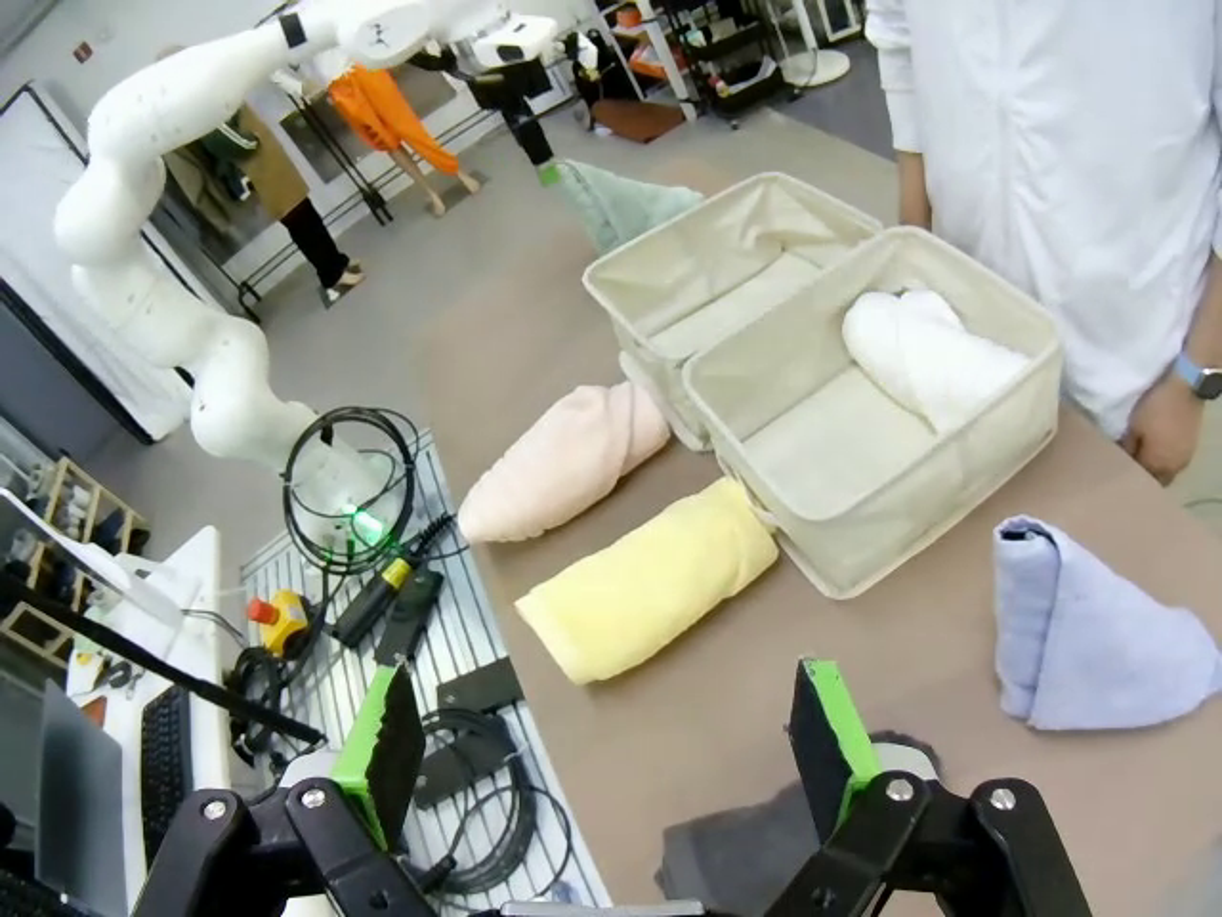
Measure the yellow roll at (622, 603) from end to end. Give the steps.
Actual size: about 20.8 cm
Endpoints: (548, 649), (759, 521)
Apparent size = sqrt((759 - 548)^2 + (649 - 521)^2) = 247 px
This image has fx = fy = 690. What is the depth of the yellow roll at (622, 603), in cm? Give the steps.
Depth = focal length * actual size / apparent size = 690 * 20.8 / 247 = 58.1 cm
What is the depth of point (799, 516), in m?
0.483
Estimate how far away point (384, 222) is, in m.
4.015
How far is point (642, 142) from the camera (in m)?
3.137
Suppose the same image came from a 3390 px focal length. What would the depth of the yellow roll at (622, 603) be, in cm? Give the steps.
Depth = focal length * actual size / apparent size = 3390 * 20.8 / 247 = 285.5 cm
